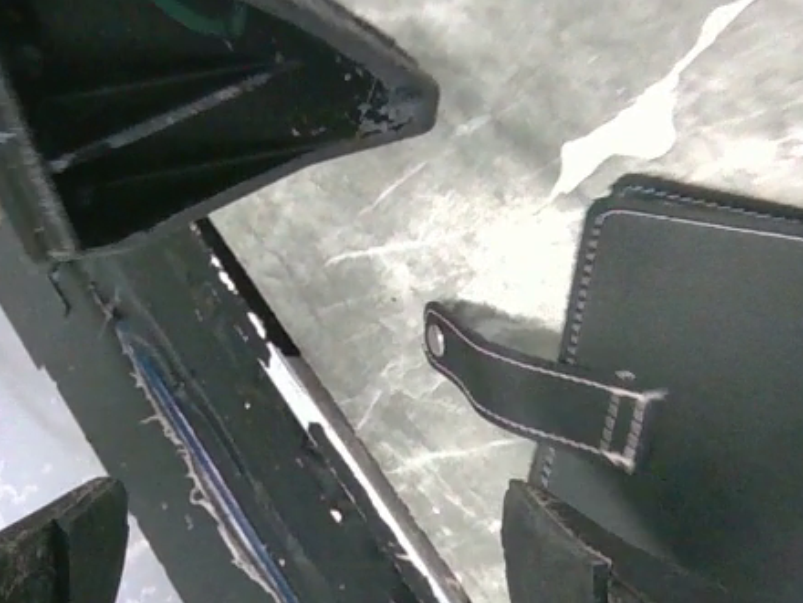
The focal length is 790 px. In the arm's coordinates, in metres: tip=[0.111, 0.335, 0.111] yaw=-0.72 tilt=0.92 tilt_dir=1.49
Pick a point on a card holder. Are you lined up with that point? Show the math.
Card holder: pixel (752, 306)
Where the gripper would land, going straight down: (512, 425)
Gap right in the image ≈ 0.057 m
Gap up in the image ≈ 0.034 m
Image right, in the arm's axes = (cos(yaw), sin(yaw)) = (cos(-0.72), sin(-0.72)) = (0.752, -0.659)
Image up, in the arm's axes = (-sin(yaw), cos(yaw)) = (0.659, 0.752)
Move = gap right · image right + gap up · image up = 0.057 · (0.752, -0.659) + 0.034 · (0.659, 0.752) = (0.065, -0.012) m
New position = tip + move = (0.111, 0.335) + (0.065, -0.012) = (0.176, 0.323) m
Distance to move = √(0.065² + (-0.012)²) = 0.066 m
Lined up (within 0.02 m)? 0.066 ≥ 0.02, so no
